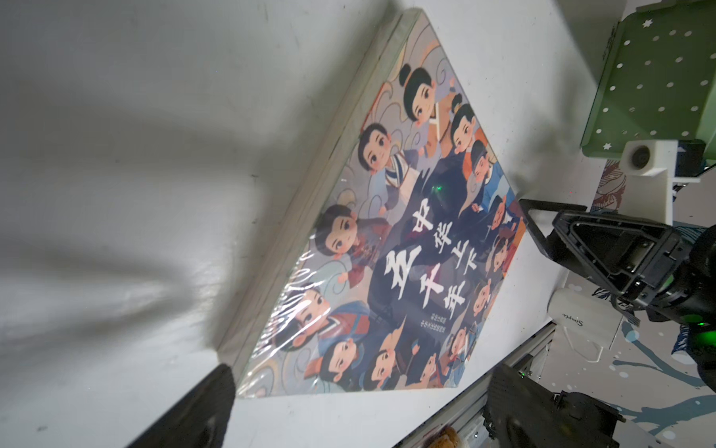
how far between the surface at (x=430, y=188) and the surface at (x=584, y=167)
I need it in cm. Approx. 50.2 cm
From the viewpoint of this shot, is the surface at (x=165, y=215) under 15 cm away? Yes
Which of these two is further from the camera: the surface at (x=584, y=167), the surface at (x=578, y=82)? The surface at (x=584, y=167)
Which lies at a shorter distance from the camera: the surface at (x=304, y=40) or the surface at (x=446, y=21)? The surface at (x=304, y=40)
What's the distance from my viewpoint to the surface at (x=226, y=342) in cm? Approx. 12.0 cm
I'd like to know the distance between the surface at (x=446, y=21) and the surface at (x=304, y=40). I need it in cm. Approx. 10.3 cm
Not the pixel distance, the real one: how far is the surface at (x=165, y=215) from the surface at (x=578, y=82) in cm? Approx. 47.2 cm
